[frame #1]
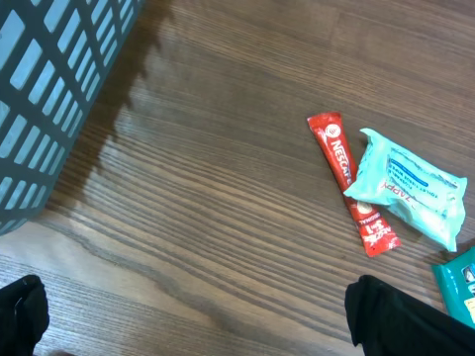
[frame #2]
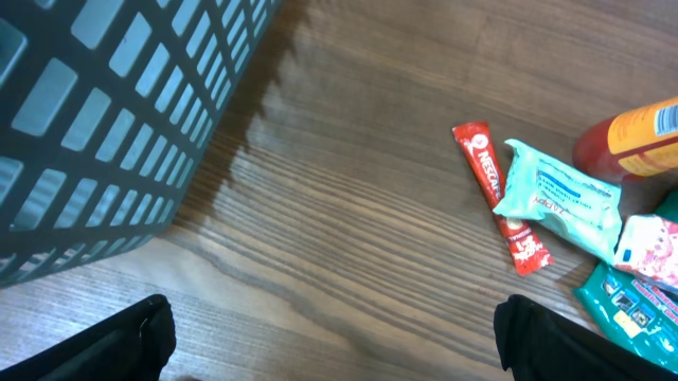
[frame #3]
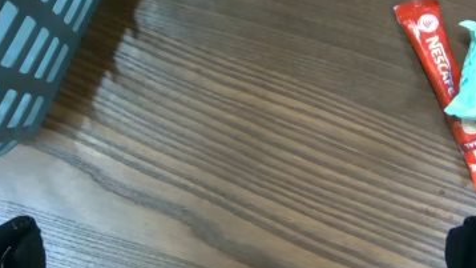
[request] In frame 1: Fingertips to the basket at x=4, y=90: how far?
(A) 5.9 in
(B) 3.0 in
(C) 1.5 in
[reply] (A) 5.9 in
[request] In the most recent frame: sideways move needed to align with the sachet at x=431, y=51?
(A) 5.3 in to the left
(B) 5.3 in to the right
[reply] (B) 5.3 in to the right
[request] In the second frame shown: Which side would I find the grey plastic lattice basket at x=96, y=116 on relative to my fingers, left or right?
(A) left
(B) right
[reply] (A) left
